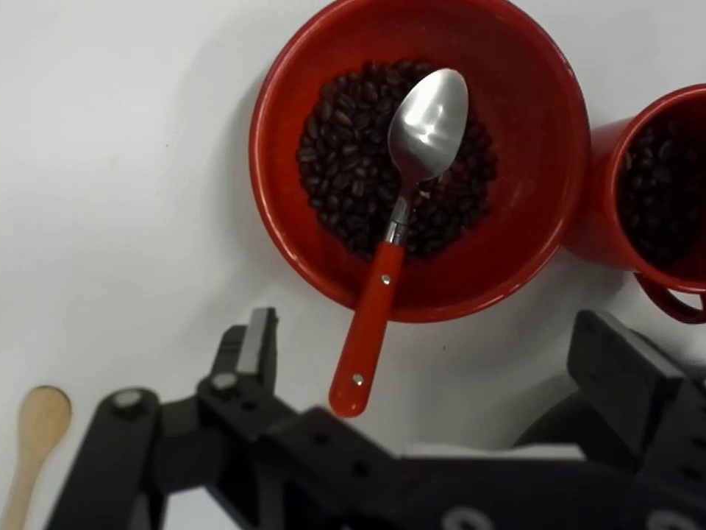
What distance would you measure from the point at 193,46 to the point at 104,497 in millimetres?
286

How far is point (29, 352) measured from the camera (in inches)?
12.49

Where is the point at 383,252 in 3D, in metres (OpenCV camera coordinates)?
(0.014, -0.006, 0.256)

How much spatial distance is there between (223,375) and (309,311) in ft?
0.683

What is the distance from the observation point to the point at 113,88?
309 millimetres

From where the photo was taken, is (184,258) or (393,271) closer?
(393,271)

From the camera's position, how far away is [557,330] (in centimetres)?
33.2

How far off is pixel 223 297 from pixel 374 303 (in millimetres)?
118

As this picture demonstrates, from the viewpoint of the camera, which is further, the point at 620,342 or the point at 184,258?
the point at 184,258

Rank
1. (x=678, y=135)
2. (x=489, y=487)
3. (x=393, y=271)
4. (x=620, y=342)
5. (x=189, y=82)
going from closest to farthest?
(x=489, y=487), (x=620, y=342), (x=393, y=271), (x=678, y=135), (x=189, y=82)

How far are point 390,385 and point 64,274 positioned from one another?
20.8 cm

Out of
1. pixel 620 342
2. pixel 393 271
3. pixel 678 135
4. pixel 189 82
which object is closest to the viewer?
pixel 620 342

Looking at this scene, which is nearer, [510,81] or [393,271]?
[393,271]

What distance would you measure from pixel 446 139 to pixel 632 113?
0.117 meters

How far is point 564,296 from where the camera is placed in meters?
0.330

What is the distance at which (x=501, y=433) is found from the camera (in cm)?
33.7

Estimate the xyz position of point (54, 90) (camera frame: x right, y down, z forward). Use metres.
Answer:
(-0.176, -0.103, 0.308)

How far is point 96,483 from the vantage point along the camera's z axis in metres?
0.083

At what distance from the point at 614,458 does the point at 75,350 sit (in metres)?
0.296

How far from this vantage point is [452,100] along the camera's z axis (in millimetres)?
295

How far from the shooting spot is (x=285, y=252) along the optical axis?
0.260 metres

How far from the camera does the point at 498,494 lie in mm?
87

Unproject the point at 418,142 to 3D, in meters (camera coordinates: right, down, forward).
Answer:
(0.034, -0.065, 0.291)
